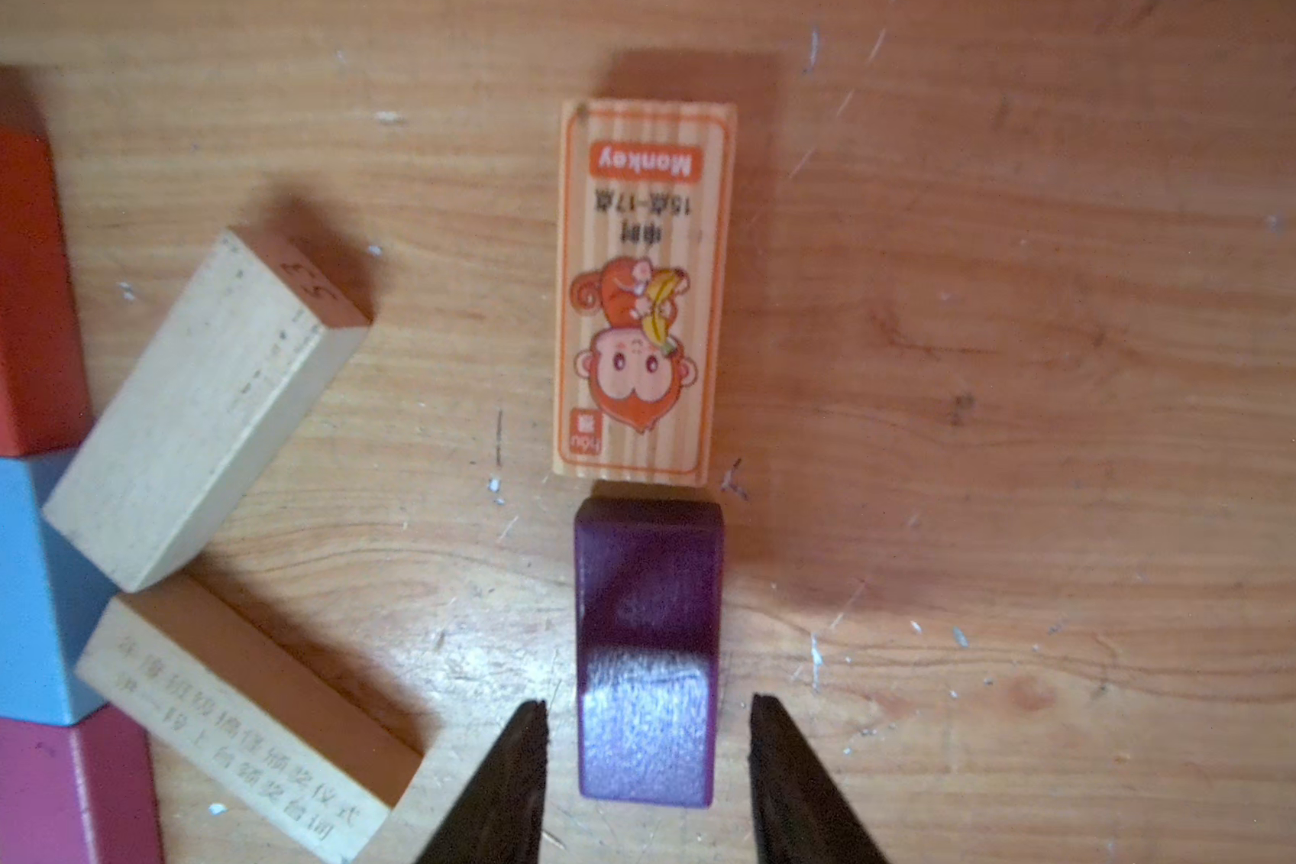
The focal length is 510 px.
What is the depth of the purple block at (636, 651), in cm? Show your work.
Actual size ≈ 2.7 cm
Edge pixels: (575, 649), (718, 654)
Size in pixels = √((718 - 575)² + (654 - 649)²) = 143 px
Distance = focal length × actual size / size in pixels = 510 × 2.7 / 143 = 9.6 cm
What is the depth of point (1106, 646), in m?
0.109
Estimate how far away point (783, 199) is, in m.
0.097
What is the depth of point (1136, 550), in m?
0.105
